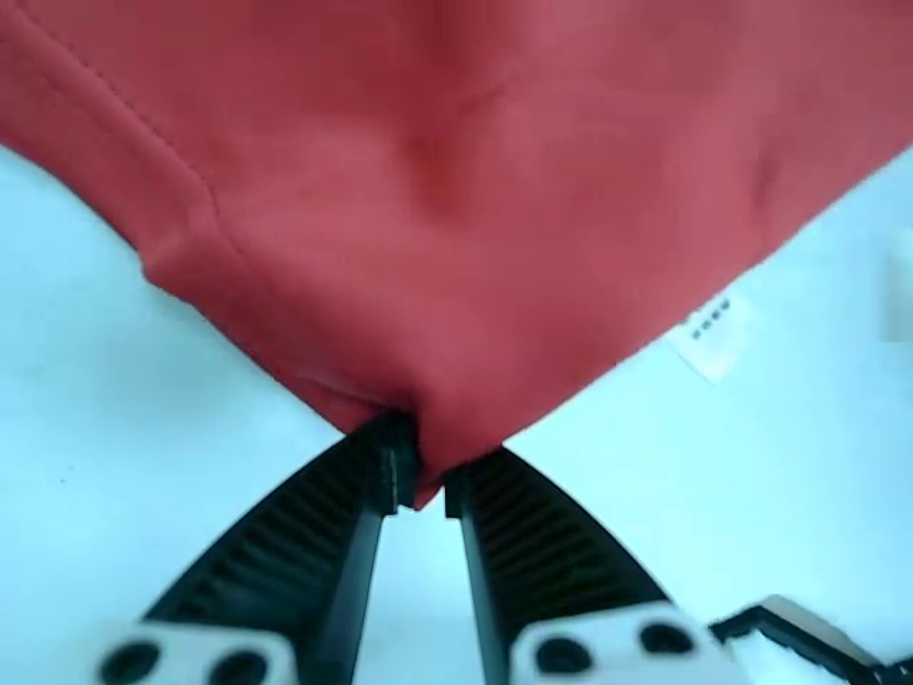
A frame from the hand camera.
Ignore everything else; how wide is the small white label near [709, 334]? Approximately 2 centimetres
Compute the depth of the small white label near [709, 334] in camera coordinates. Approximately 15 centimetres
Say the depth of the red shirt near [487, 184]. Approximately 12 centimetres
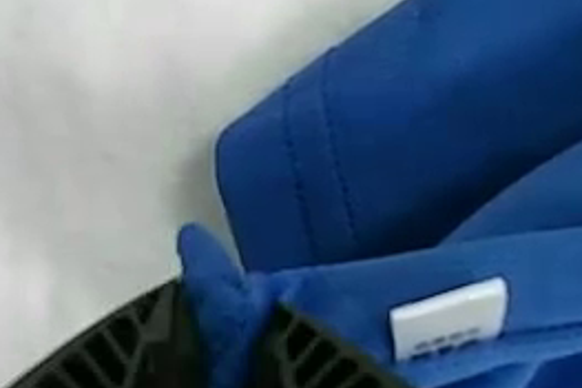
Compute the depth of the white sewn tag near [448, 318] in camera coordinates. Approximately 14 centimetres
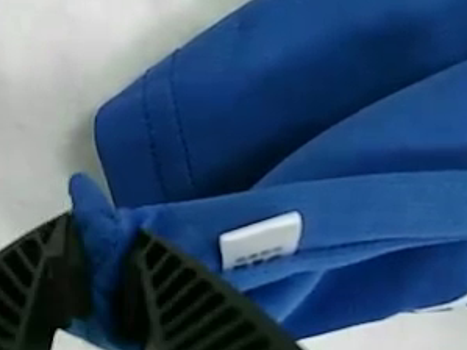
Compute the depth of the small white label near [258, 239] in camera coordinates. Approximately 14 centimetres
